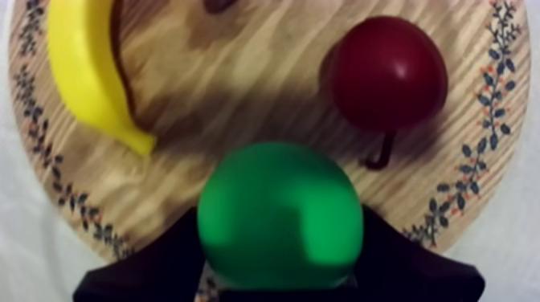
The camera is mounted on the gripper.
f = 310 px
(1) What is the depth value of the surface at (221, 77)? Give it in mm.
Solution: About 156 mm
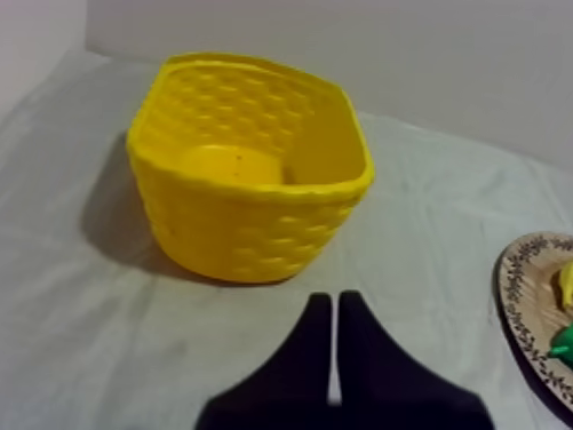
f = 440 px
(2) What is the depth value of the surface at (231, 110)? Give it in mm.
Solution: About 494 mm
